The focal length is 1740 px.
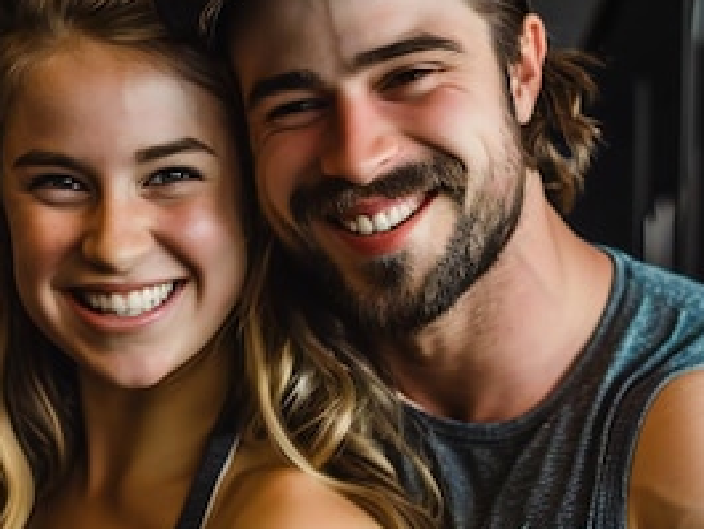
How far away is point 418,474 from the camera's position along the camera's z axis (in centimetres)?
131

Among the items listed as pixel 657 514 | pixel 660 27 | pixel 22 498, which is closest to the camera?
pixel 657 514

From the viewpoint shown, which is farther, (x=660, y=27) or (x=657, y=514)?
(x=660, y=27)

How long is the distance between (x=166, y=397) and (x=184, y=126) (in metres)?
0.24

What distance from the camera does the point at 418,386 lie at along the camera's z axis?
135cm

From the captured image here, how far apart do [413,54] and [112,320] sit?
0.31 metres

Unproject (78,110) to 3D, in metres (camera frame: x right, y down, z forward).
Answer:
(-0.21, -0.12, 1.31)

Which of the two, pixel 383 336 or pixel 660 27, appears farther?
pixel 660 27

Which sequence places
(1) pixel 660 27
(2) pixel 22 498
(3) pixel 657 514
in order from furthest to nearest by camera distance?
1. (1) pixel 660 27
2. (2) pixel 22 498
3. (3) pixel 657 514

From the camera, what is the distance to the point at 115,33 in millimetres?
1330

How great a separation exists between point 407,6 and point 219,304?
277 millimetres

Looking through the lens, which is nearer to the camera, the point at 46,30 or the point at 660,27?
the point at 46,30

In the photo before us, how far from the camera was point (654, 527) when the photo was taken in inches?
48.0

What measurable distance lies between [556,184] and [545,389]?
0.19 meters

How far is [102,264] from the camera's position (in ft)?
4.24

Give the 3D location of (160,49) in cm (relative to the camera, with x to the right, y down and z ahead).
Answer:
(-14, -16, 132)

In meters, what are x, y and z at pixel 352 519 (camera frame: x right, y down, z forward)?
(0.00, 0.18, 1.24)

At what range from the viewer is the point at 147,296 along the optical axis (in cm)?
132

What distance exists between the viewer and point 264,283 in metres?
1.35

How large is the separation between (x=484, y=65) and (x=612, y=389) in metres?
0.25

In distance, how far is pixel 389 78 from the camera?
1242 mm

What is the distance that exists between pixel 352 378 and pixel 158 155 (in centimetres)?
23

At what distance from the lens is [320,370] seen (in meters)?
1.34
